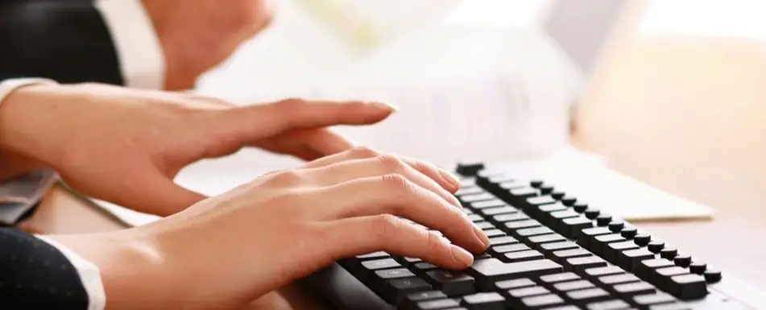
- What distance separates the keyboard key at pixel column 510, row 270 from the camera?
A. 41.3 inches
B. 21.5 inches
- B
